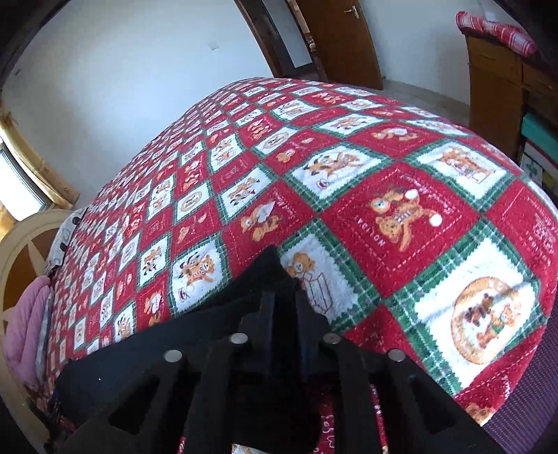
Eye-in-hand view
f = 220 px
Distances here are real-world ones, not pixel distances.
The segment joining pixel (x=326, y=314) and pixel (x=201, y=132) has a length of 75.6 cm.
When pixel (x=319, y=266) and pixel (x=201, y=132) are compared by distance to the camera, the closer is pixel (x=319, y=266).
Pixel (x=449, y=199) appears at a camera distance of 11.7 cm.
In the comparison between pixel (x=170, y=217) and pixel (x=326, y=314), the closer to the camera is pixel (x=326, y=314).
